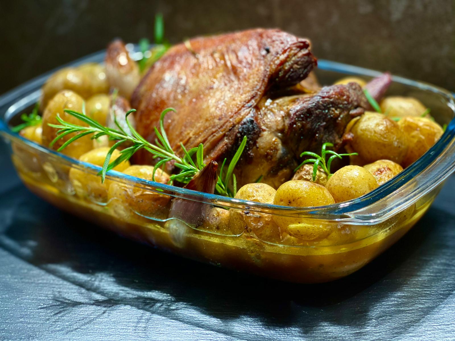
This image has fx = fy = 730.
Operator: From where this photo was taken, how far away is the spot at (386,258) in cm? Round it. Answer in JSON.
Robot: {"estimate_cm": 54}
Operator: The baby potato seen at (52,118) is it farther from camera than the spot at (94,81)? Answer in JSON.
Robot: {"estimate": false}
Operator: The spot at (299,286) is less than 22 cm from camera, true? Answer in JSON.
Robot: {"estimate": false}
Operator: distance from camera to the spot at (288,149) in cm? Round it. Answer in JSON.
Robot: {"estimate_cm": 52}
